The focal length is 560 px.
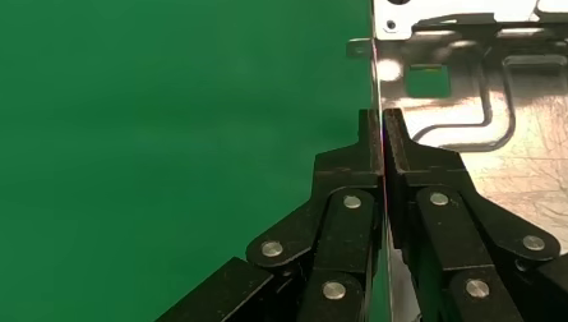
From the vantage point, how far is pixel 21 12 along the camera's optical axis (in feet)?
1.03

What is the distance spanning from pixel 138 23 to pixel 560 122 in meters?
0.23

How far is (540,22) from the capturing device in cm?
16.7

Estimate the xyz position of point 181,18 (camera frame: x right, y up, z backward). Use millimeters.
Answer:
(-54, 77, -306)

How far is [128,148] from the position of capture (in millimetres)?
301

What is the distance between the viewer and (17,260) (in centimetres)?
29.9

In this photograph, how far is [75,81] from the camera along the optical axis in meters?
0.31

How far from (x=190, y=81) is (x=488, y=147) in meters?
0.18

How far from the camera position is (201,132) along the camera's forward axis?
296 millimetres

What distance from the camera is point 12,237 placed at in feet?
0.99

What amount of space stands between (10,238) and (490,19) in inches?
10.09

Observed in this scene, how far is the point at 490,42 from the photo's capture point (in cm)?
17.2

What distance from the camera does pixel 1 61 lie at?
0.31m

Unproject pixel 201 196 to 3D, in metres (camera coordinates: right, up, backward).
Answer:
(-0.041, -0.017, -0.289)

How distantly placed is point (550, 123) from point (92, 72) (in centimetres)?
23.6

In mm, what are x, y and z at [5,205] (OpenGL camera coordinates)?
(-140, -22, -305)
